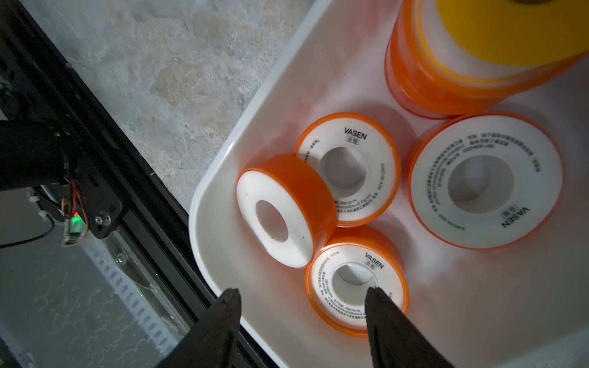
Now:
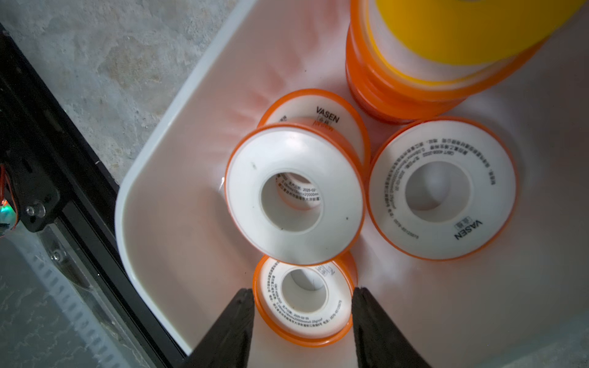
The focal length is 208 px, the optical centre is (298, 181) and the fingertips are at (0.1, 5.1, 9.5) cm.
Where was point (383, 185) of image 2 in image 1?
[425, 183]
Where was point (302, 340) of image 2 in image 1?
[355, 331]
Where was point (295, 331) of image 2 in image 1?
[347, 323]
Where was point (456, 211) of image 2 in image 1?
[501, 201]
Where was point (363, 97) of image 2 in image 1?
[406, 95]
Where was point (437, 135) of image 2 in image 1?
[477, 130]
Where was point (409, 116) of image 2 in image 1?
[454, 111]
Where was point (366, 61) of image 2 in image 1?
[417, 61]
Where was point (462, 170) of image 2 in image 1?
[504, 161]
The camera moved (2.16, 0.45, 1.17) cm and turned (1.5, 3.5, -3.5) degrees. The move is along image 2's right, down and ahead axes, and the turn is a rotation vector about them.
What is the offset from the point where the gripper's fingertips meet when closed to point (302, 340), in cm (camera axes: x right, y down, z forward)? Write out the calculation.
In image 1: (355, 331)
Lens distortion: small
Without the rotation = (355, 331) rotated by (-1.5, -3.5, 3.5) degrees = (333, 340)
Disparity in x = 333 − 302 = 31 px
Pixels from centre = 333 − 298 = 35 px
Depth = (focal length × move right − pixels from centre × move ahead) ÷ disparity = (208 × 2.16 − 35 × 1.17) ÷ 31 = (449.28 − 40.95) ÷ 31 = 408.33 ÷ 31 = 13.2 cm
Right of the camera ≈ 0.3 cm
Down from the camera ≈ 9.4 cm
Offset = (right, down, depth) − fingertips = (0.3, 9.4, 13.2) − (0.1, 5.1, 9.5) = (0.2, 4.3, 3.7) cm
Between the fingers? no
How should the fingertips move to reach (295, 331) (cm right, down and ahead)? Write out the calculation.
In image 1: (347, 323)
Lens distortion: small
Without the rotation = (347, 323) rotated by (-1.5, -3.5, 3.5) degrees = (326, 332)
Disparity in x = 326 − 295 = 31 px
Pixels from centre = 326 − 298 = 28 px
Depth = (focal length × move right − pixels from centre × move ahead) ÷ disparity = (208 × 2.16 − 28 × 1.17) ÷ 31 = (449.28 − 32.76) ÷ 31 = 416.52 ÷ 31 = 13.4 cm
Right of the camera ≈ -0.2 cm
Down from the camera ≈ 9.0 cm
Offset = (right, down, depth) − fingertips = (-0.2, 9.0, 13.4) − (0.1, 5.1, 9.5) = (-0.3, 3.9, 3.9) cm
Between the fingers? no
